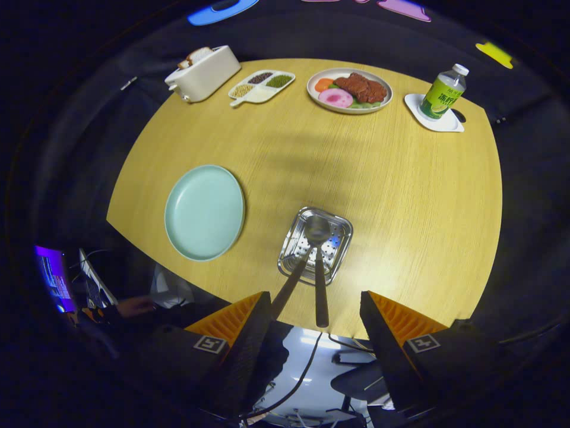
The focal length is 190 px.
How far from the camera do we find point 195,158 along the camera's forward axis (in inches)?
16.94

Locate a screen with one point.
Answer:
(54, 277)

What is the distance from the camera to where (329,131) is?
1.176ft

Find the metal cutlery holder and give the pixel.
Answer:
[290, 240]

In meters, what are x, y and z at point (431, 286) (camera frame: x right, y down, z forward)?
(0.264, 0.153, 0.258)

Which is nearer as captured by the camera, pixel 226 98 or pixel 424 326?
pixel 424 326

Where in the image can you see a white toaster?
[203,74]

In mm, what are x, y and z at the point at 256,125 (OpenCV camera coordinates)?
(-75, -234, 406)

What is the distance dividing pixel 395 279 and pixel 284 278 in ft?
0.656

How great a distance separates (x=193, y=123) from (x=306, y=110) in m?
0.329

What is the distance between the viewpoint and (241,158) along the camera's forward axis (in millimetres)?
396

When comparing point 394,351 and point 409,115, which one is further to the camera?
point 409,115

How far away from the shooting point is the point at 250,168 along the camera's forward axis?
1.262 ft

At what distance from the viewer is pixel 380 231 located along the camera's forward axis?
0.302 m

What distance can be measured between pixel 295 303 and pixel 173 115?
740mm

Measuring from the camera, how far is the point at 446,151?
28.7 centimetres

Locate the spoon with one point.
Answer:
(318,230)

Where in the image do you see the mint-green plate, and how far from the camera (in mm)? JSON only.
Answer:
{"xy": [205, 212], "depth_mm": 389}

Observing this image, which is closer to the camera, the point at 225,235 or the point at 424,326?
the point at 424,326

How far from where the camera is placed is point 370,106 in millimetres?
328

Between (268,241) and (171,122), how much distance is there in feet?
1.865

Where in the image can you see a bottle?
(443, 92)

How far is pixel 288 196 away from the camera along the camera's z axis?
354mm
